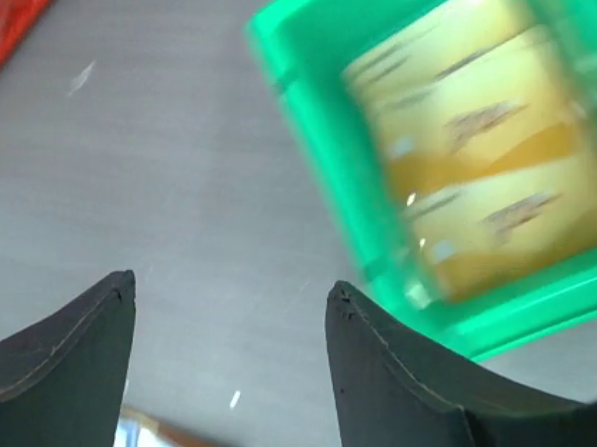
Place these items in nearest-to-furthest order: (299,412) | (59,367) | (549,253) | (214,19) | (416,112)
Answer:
(59,367) → (549,253) → (416,112) → (299,412) → (214,19)

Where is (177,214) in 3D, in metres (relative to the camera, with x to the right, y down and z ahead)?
(-0.077, -0.005, 0.350)

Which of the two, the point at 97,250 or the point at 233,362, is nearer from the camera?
the point at 233,362

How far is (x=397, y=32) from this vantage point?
0.297 meters

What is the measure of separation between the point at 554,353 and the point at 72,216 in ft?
1.000

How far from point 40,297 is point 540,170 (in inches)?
12.98

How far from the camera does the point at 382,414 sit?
0.094 m

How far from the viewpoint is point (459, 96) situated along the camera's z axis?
0.936 feet

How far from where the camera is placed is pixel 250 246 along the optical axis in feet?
1.091

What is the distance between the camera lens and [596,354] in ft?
0.897

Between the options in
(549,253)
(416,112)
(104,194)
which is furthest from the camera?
(104,194)

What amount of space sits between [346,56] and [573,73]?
0.106 meters

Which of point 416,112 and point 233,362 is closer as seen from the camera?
point 416,112

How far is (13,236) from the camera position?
39.6cm

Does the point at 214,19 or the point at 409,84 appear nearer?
the point at 409,84

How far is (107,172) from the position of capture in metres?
0.368

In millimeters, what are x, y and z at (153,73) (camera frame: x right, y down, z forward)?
(-95, -98, 356)

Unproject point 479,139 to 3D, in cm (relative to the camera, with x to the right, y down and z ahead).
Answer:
(8.7, -4.1, 28.2)

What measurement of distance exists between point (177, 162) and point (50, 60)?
0.439 ft

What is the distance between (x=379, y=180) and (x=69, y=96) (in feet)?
0.762

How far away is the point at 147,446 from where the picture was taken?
13.61 inches

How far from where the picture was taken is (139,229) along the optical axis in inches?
14.14

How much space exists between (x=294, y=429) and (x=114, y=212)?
7.09 inches
